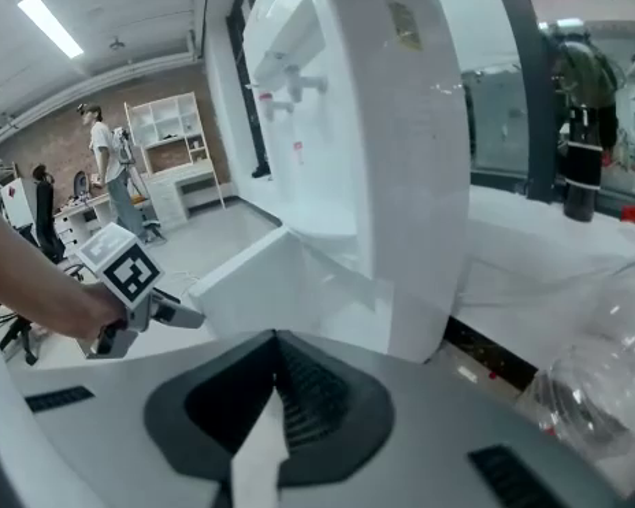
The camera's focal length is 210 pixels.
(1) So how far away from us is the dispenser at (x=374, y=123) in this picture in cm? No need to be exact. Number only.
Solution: 19
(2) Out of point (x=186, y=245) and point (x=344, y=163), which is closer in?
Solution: point (x=344, y=163)
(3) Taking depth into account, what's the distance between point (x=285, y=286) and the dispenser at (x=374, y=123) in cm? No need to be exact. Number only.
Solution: 39
